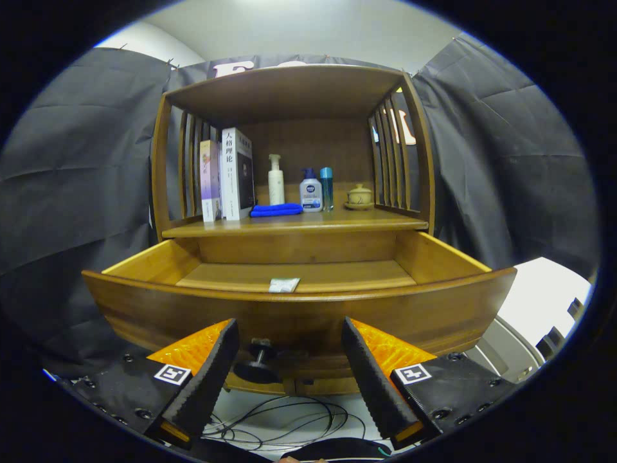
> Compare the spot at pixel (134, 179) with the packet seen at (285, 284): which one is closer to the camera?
The packet seen at (285, 284) is closer.
